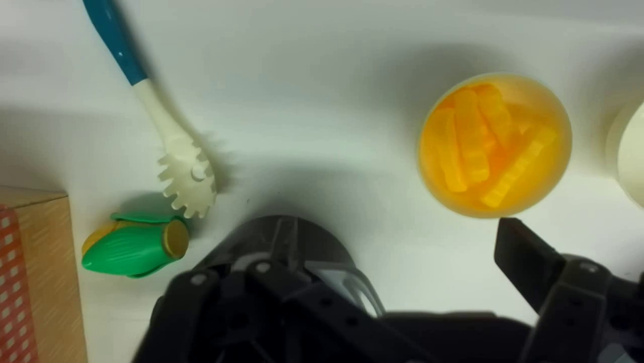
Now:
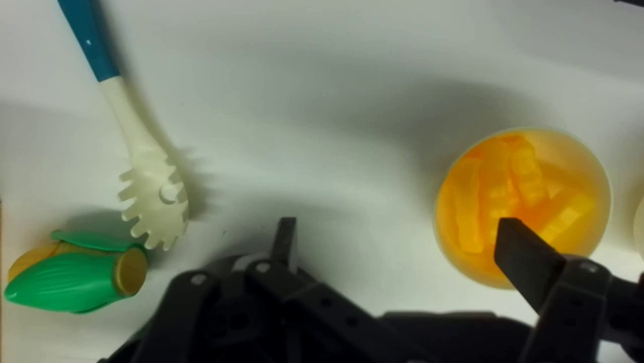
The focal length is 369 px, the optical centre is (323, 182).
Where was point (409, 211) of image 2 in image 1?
[402, 165]
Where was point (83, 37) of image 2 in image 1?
[116, 50]
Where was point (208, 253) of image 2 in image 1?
[237, 220]
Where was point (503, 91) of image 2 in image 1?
[472, 48]
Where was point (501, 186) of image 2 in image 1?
[475, 130]
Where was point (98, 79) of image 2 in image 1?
[131, 83]
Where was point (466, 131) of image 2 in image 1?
[444, 88]
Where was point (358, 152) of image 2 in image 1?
[352, 118]
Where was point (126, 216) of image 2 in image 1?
[166, 193]
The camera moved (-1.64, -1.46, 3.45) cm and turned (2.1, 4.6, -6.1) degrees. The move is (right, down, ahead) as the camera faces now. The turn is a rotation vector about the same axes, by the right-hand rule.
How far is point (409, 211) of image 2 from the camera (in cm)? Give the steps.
Same point in image 1: (402, 165)
Lens distortion: small
With the camera's turn undone = (402, 165) rotated by (-2.1, -4.6, 6.1) degrees = (372, 185)
Shift in x = 372 − 409 = -37 px
Pixels from centre = 372 − 323 = 49 px
Depth = (focal length × move right − pixels from centre × move ahead) / shift = (369 × (-1.64) − 49 × 3.45) / (-37) = (-605.16 − 169.05) / (-37) = -774.21 / (-37) = 20.9 cm
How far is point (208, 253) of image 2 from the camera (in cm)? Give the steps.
Same point in image 1: (237, 220)
Lens distortion: small
With the camera's turn undone = (237, 220) rotated by (-2.1, -4.6, 6.1) degrees = (200, 224)
Shift in y = 224 − 253 = -29 px
Pixels from centre = 224 − 182 = 42 px
Depth = (focal length × move down − pixels from centre × move ahead) / shift = (369 × (-1.46) − 42 × 3.45) / (-29) = (-538.74 − 144.9) / (-29) = -683.64 / (-29) = 23.6 cm
